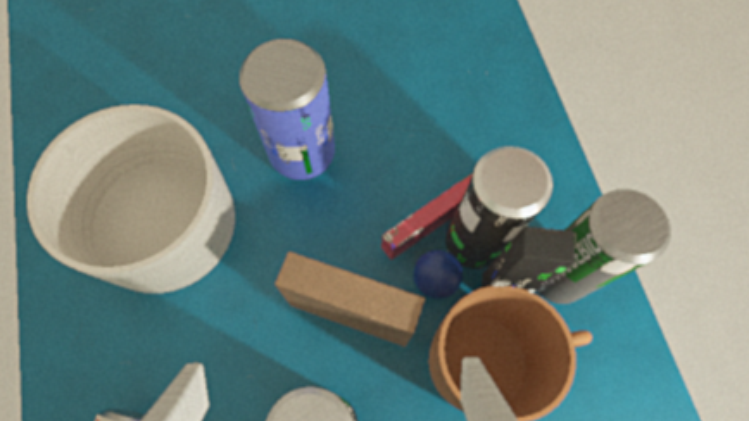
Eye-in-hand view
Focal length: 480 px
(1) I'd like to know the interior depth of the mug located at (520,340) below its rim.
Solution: 9 centimetres
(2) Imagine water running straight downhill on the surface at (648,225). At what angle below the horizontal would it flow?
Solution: 0°
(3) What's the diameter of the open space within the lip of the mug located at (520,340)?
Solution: 9 centimetres
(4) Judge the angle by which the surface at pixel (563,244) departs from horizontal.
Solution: 1°
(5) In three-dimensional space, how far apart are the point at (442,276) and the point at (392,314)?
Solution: 7 centimetres
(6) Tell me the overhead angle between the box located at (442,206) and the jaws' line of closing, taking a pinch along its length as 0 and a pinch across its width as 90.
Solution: 35°
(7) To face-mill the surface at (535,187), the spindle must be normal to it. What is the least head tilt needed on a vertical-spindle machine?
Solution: 1°
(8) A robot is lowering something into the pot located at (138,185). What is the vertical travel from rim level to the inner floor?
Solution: 8 centimetres
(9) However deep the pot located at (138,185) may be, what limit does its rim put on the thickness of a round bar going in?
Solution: 14 centimetres
